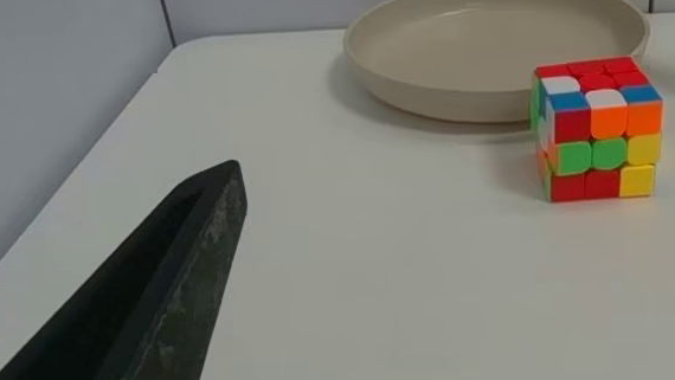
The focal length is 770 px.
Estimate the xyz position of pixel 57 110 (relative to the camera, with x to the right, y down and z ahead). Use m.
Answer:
(-0.173, -0.050, 0.515)

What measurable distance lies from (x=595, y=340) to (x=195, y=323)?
246mm

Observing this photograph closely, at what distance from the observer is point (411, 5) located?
60.8 cm

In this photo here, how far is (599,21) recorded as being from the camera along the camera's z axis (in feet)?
1.832

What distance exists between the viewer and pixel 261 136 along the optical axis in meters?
0.507

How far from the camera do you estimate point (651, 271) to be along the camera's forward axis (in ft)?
1.108

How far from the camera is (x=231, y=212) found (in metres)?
0.121

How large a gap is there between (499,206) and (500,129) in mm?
85

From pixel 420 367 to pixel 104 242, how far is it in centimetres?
20.1

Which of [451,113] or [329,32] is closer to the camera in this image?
[451,113]

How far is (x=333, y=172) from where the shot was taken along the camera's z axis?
17.92 inches

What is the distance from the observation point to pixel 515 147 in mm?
448

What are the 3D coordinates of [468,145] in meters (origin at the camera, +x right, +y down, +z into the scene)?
(0.080, -0.027, 0.459)

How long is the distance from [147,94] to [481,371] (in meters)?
0.375

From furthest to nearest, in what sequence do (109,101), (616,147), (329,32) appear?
(329,32)
(109,101)
(616,147)

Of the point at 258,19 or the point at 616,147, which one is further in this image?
the point at 258,19

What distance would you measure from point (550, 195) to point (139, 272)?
32.3cm

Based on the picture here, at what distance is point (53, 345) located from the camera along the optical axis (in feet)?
0.289

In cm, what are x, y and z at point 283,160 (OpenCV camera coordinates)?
(-3.1, -1.8, 47.8)

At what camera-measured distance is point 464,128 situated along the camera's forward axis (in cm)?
47.6

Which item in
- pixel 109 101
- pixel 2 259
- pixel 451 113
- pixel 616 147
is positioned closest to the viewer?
pixel 616 147

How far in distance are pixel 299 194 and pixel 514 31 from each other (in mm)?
248

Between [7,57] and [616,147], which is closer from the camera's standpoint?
[616,147]
